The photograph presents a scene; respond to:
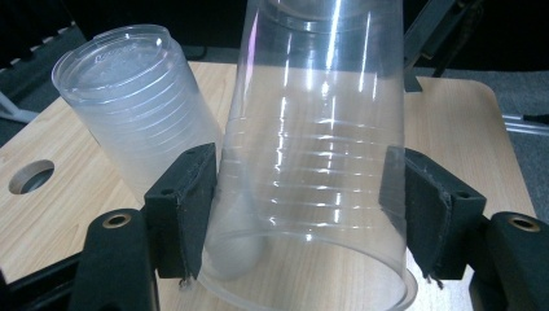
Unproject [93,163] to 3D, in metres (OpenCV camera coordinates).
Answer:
(-0.214, 0.010, 0.332)

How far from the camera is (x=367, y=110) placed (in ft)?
0.263

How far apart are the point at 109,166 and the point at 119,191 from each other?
0.045 meters

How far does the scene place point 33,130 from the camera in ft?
1.269

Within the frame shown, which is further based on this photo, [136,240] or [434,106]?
[434,106]

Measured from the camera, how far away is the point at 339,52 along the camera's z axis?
8.0 centimetres

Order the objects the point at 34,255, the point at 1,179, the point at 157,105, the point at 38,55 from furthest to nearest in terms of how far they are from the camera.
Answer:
the point at 38,55, the point at 1,179, the point at 34,255, the point at 157,105

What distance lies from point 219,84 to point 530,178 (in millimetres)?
1064

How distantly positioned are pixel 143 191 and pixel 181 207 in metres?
0.080

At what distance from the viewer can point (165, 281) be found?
0.768 feet

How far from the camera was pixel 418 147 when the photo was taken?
0.296m

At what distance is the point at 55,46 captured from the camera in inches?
76.51

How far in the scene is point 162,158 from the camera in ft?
0.413

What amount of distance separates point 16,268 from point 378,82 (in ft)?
1.121

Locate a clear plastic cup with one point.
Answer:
[324, 161]

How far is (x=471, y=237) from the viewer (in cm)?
6.9

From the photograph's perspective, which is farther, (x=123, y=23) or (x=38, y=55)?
(x=38, y=55)

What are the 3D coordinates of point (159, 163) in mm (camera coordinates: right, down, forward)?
(-52, 4, 127)
